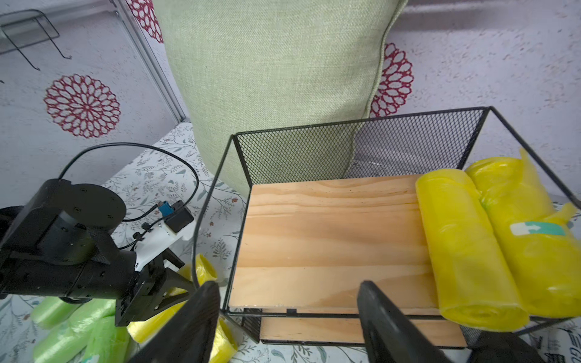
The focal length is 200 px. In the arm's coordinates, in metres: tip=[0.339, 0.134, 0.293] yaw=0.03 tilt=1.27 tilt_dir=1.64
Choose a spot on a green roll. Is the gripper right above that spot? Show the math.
Green roll: at (109, 338)
Spot straight below the gripper: (308, 343)
Error right in the image ≈ -0.309 m
Error up in the image ≈ 0.029 m
Image right, in the arm's axes = (cos(yaw), sin(yaw)) = (cos(0.03), sin(0.03)) = (1.000, 0.030)
Image up, in the arm's axes = (-sin(yaw), cos(yaw)) = (-0.030, 1.000)
Move = error right × image right + error up × image up = -0.309 × (1.000, 0.030) + 0.029 × (-0.030, 1.000) = (-0.310, 0.020) m
Goal = tip + move = (0.339, 0.134) + (-0.310, 0.020) = (0.029, 0.154) m
Length of the move = √((-0.310)² + 0.020²) = 0.311 m
Lined up (within 0.02 m)? 0.311 ≥ 0.02, so no
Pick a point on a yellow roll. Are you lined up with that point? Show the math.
Yellow roll: at (479, 299)
Spot straight below the gripper: (308, 343)
Error right in the image ≈ 0.122 m
Error up in the image ≈ 0.014 m
Image right, in the arm's axes = (cos(yaw), sin(yaw)) = (cos(0.03), sin(0.03)) = (1.000, 0.030)
Image up, in the arm's axes = (-sin(yaw), cos(yaw)) = (-0.030, 1.000)
Move = error right × image right + error up × image up = 0.122 × (1.000, 0.030) + 0.014 × (-0.030, 1.000) = (0.122, 0.018) m
Goal = tip + move = (0.339, 0.134) + (0.122, 0.018) = (0.461, 0.152) m
Length of the move = √(0.122² + 0.018²) = 0.123 m
Lined up (within 0.02 m)? 0.123 ≥ 0.02, so no
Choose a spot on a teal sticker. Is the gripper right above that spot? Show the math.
Teal sticker: at (523, 228)
Spot straight below the gripper: (308, 343)
Error right in the image ≈ 0.183 m
Error up in the image ≈ 0.060 m
Image right, in the arm's axes = (cos(yaw), sin(yaw)) = (cos(0.03), sin(0.03)) = (1.000, 0.030)
Image up, in the arm's axes = (-sin(yaw), cos(yaw)) = (-0.030, 1.000)
Move = error right × image right + error up × image up = 0.183 × (1.000, 0.030) + 0.060 × (-0.030, 1.000) = (0.181, 0.065) m
Goal = tip + move = (0.339, 0.134) + (0.181, 0.065) = (0.520, 0.199) m
Length of the move = √(0.181² + 0.065²) = 0.192 m
Lined up (within 0.02 m)? 0.192 ≥ 0.02, so no
